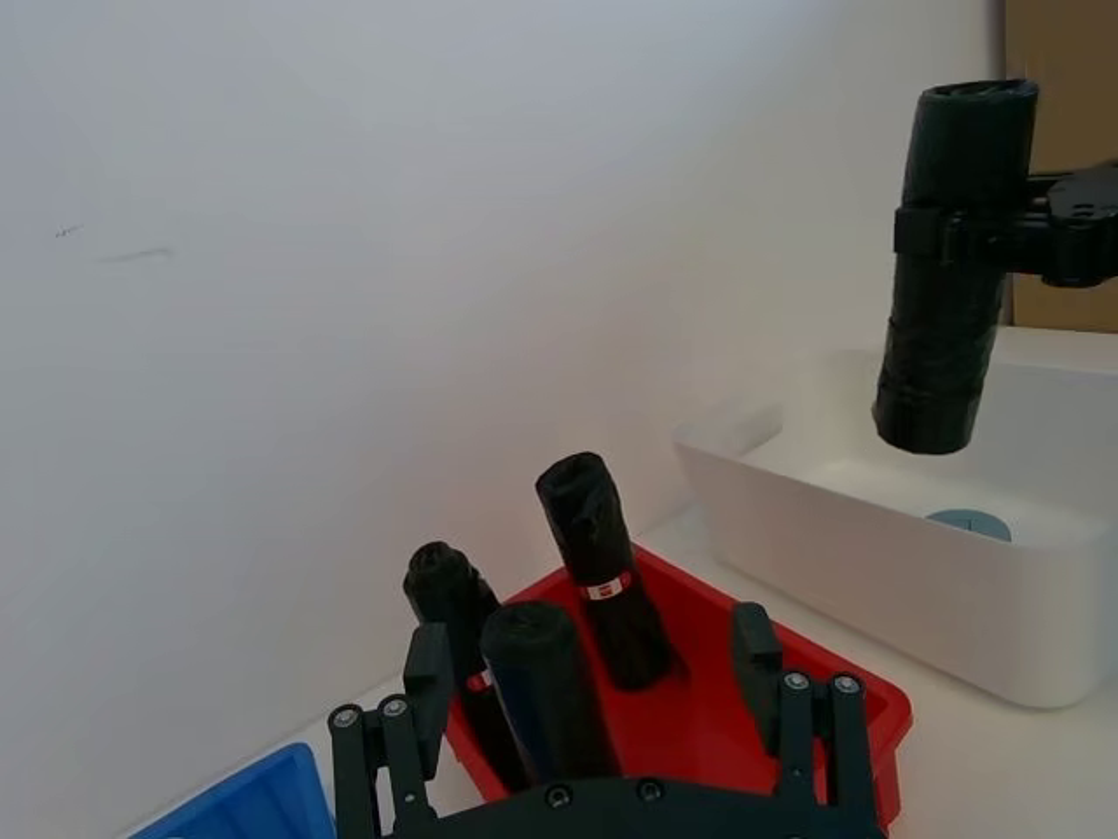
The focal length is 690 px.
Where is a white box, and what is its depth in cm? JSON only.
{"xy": [874, 595], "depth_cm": 41.2}
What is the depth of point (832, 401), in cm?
61.4
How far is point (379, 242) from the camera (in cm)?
47.9
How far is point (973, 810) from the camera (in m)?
0.329
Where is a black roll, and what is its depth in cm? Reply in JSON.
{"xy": [540, 693], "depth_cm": 27.4}
